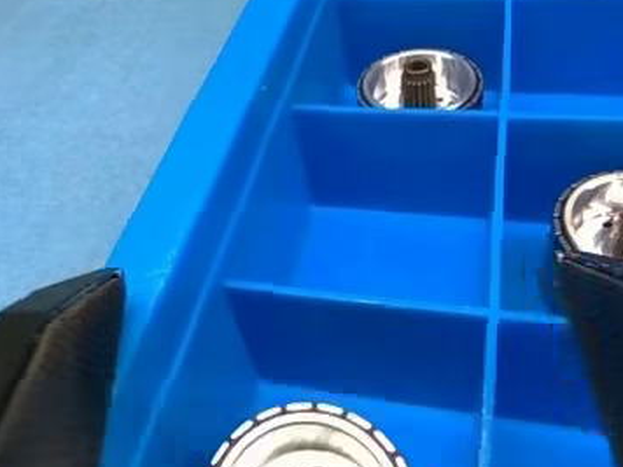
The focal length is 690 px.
(1) what is the distance from camera to the point at (420, 112) minus the distance to the point at (256, 79)
(in centimeters)
Solution: 2.7 cm
(2) the depth at the point at (349, 116) in centimeters?
Solution: 19.5 cm
(3) The point at (146, 310) — depth in centimeters?
Solution: 12.3 cm
(4) For this image, determine the depth of the point at (266, 7). (in centimeters)
Solution: 19.2 cm
(5) What's the distance to the point at (55, 139) from the camera position in centimeters?
Solution: 36.9 cm
